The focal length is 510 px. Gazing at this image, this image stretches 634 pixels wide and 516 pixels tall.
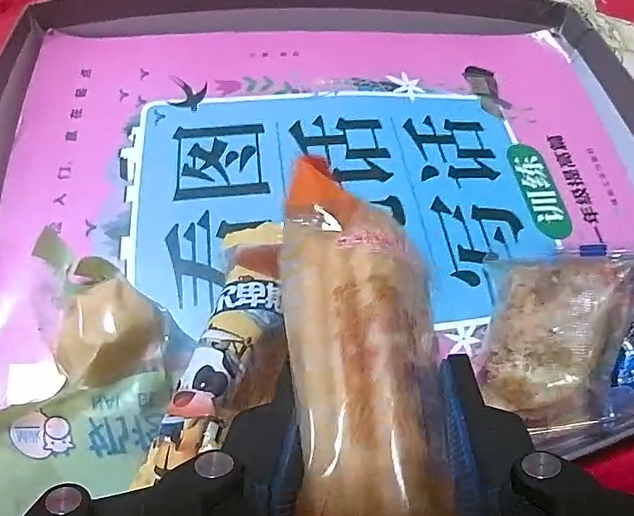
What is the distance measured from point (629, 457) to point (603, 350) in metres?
0.048

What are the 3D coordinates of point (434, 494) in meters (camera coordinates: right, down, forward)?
(0.021, 0.045, 0.089)

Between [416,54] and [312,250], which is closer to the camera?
[312,250]

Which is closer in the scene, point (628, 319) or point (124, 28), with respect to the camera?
point (628, 319)

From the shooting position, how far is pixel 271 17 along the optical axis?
9.36 inches

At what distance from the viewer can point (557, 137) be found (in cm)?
22.4

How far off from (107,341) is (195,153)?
96 mm

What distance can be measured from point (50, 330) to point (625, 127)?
274mm

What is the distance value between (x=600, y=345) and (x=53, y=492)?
0.144 meters

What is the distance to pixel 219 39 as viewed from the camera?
23.3cm

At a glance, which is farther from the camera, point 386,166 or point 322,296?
point 386,166

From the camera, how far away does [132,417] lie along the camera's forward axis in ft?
0.429

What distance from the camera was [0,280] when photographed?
161 millimetres

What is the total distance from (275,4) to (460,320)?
0.177m

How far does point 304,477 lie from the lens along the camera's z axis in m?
0.091

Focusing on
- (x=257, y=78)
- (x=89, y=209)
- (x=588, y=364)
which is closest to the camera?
(x=588, y=364)

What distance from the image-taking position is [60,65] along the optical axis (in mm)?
210

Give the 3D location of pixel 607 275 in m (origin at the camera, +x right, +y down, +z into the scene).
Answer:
(0.088, 0.006, 0.138)

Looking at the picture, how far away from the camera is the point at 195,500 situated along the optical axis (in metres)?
0.073

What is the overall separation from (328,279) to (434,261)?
8.6 centimetres

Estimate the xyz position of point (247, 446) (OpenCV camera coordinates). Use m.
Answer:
(-0.013, 0.034, 0.089)

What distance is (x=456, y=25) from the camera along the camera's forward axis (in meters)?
0.252

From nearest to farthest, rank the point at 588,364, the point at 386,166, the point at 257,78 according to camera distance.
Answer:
1. the point at 588,364
2. the point at 386,166
3. the point at 257,78
